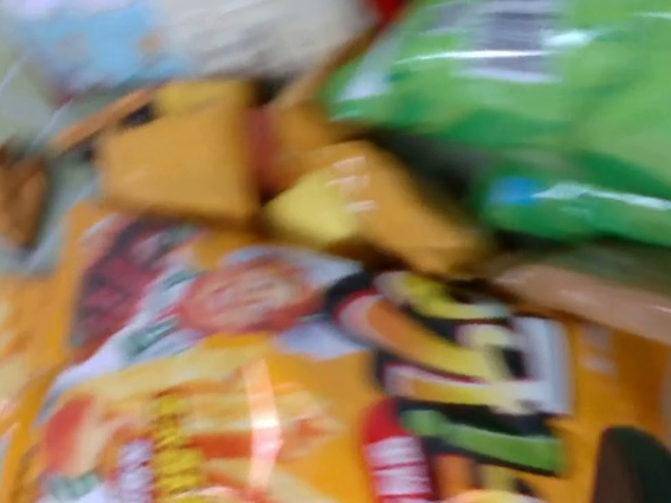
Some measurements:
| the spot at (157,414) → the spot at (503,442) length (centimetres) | 10.5 |
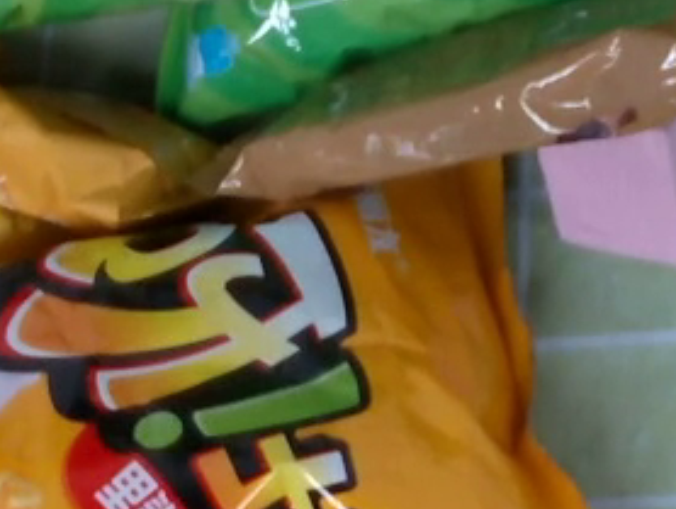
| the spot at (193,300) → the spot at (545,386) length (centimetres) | 9.2 |
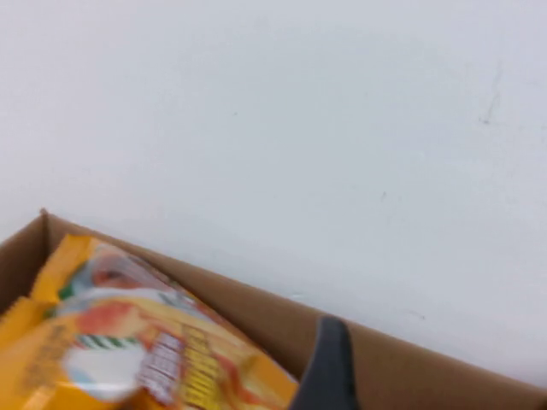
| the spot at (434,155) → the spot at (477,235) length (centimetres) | 4.8 |
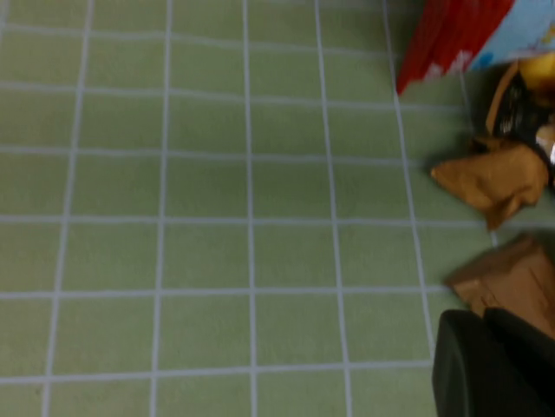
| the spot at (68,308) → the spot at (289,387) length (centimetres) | 11.6 |
